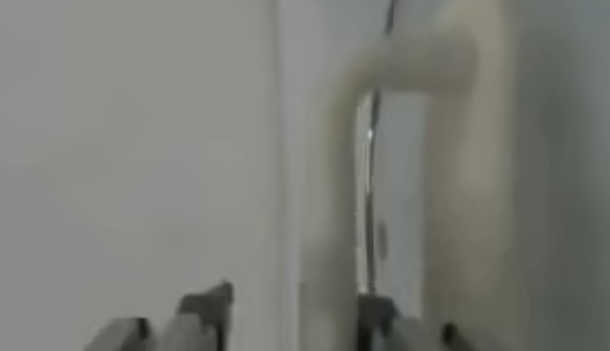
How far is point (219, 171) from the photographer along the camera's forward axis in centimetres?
57.2

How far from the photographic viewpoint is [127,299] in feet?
1.808

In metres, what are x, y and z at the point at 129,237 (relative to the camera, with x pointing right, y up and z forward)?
(-0.136, -0.047, 0.555)

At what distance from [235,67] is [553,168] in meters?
0.350

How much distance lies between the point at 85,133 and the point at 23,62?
7.2 centimetres

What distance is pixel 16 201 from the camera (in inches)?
21.10

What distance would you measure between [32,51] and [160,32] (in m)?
0.100

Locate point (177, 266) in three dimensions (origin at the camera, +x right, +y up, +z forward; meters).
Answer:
(-0.098, -0.069, 0.559)

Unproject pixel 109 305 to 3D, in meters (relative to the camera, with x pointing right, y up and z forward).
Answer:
(-0.149, -0.098, 0.548)

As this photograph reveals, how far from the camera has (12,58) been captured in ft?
1.765

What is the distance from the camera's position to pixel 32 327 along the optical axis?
1.759 ft

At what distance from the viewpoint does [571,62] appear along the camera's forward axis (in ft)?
0.776

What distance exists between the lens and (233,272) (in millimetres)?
571

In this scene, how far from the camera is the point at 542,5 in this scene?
25.6 centimetres

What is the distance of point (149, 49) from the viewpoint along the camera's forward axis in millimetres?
563
